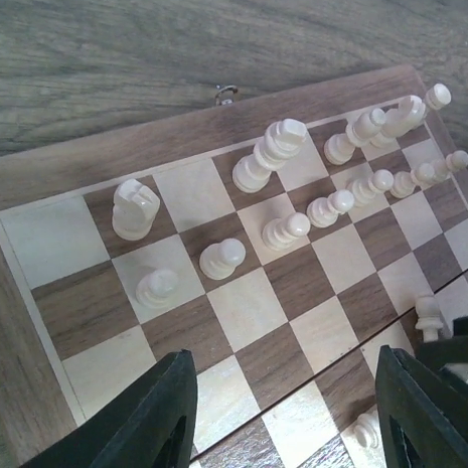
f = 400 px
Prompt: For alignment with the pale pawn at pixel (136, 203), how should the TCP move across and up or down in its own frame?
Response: Go 5 cm to the left and 2 cm up.

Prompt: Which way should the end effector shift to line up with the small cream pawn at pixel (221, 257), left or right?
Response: The small cream pawn at pixel (221, 257)? left.

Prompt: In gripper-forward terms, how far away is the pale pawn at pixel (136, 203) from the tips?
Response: Approximately 6 cm.

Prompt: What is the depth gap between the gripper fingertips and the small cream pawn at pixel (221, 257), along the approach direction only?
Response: Approx. 7 cm.

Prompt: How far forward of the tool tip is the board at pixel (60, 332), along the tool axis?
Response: Approx. 5 cm.

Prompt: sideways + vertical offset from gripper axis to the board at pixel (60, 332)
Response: In the gripper's frame, pointing the fingers straight at the board at pixel (60, 332) calls for a shift of 9 cm to the left and 3 cm down.

